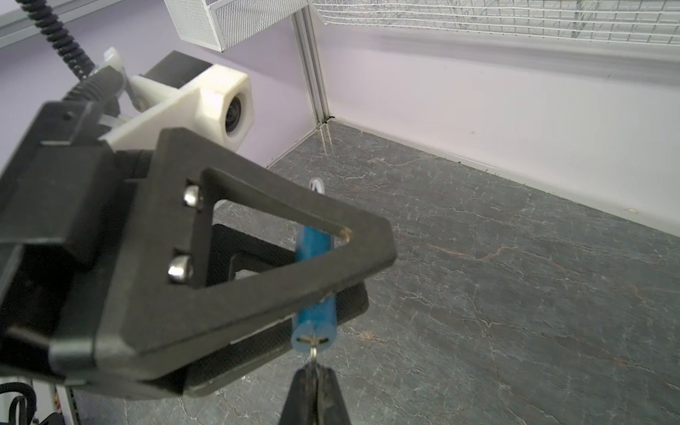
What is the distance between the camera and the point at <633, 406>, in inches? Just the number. 13.4
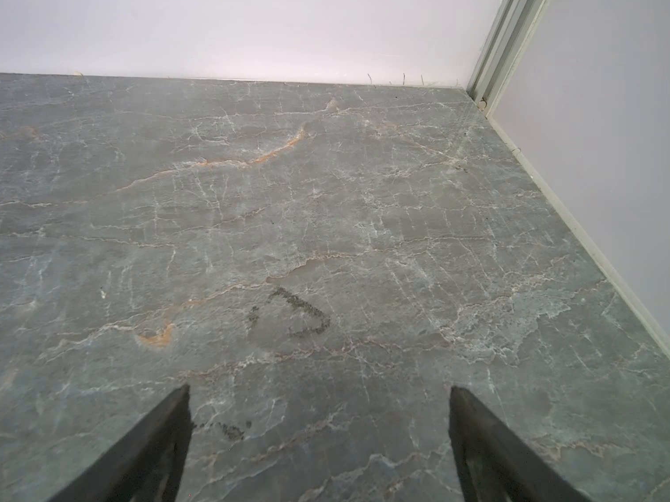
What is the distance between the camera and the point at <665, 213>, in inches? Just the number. 8.8
